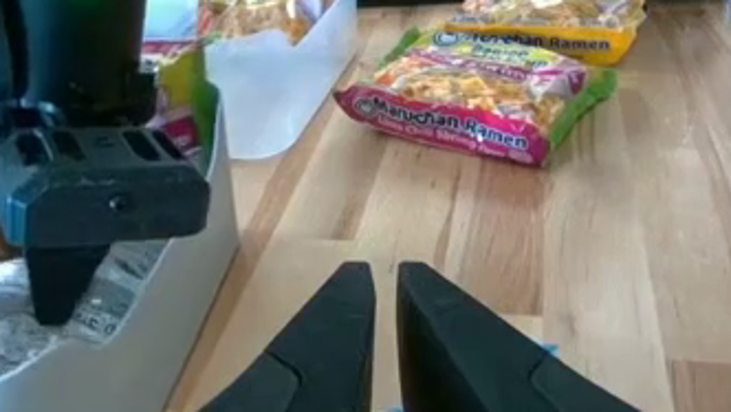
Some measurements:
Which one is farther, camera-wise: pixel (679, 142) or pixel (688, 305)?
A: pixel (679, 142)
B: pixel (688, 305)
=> A
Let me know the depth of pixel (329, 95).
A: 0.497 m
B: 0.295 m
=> A
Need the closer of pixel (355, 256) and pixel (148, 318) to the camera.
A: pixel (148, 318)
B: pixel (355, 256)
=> A
